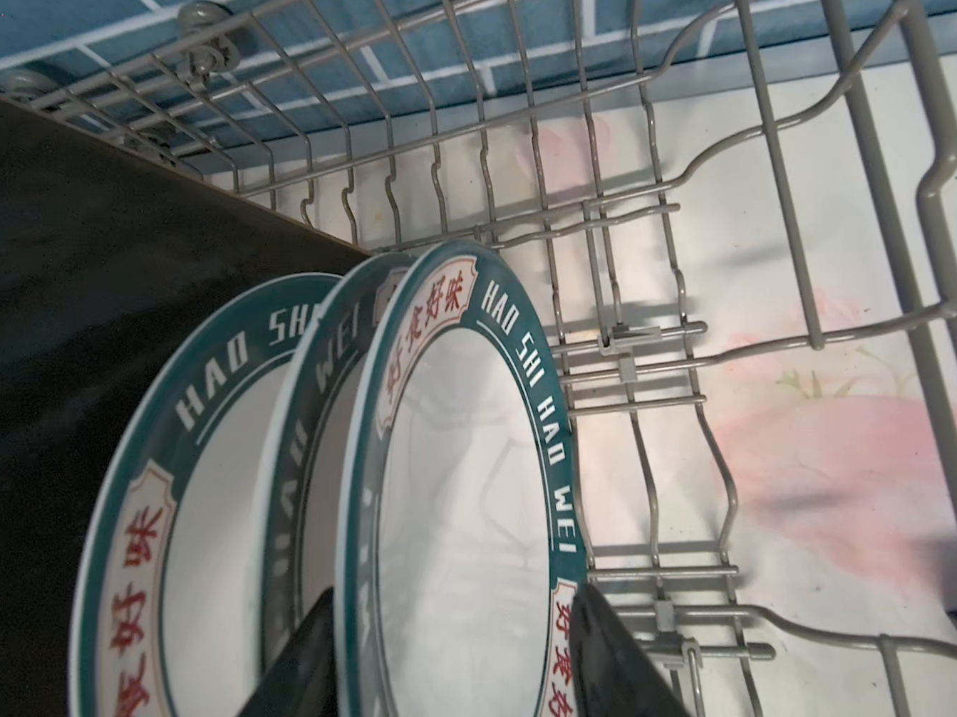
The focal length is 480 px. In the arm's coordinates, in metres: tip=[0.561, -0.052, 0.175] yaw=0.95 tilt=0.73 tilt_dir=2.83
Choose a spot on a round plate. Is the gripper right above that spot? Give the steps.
Round plate: at (164, 641)
Where the gripper would land: (525, 513)
Gap right in the picture ≈ -0.072 m
Gap up in the picture ≈ -0.016 m
Picture right, in the arm's axes = (cos(yaw), sin(yaw)) = (cos(0.95), sin(0.95)) = (0.582, 0.813)
Picture up, in the arm's axes = (-sin(yaw), cos(yaw)) = (-0.813, 0.582)
Move = gap right × picture right + gap up × picture up = -0.072 × (0.582, 0.813) + (-0.016) × (-0.813, 0.582) = (-0.029, -0.068) m
Goal = tip + move = (0.561, -0.052) + (-0.029, -0.068) = (0.532, -0.120) m
Length of the move = √((-0.029)² + (-0.068)²) = 0.074 m
Lined up (within 0.02 m)? 0.074 ≥ 0.02, so no
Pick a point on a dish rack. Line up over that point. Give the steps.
Dish rack: at (159, 107)
Where the gripper would land: (525, 513)
Gap right in the picture ≈ -0.222 m
Gap up in the picture ≈ 0.215 m
Picture right, in the arm's axes = (cos(yaw), sin(yaw)) = (cos(0.95), sin(0.95)) = (0.582, 0.813)
Picture up, in the arm's axes = (-sin(yaw), cos(yaw)) = (-0.813, 0.582)
Move = gap right × picture right + gap up × picture up = -0.222 × (0.582, 0.813) + 0.215 × (-0.813, 0.582) = (-0.304, -0.055) m
Goal = tip + move = (0.561, -0.052) + (-0.304, -0.055) = (0.257, -0.107) m
Length of the move = √((-0.304)² + (-0.055)²) = 0.309 m
Lined up before moving (within 0.02 m)? 0.309 ≥ 0.02, so no
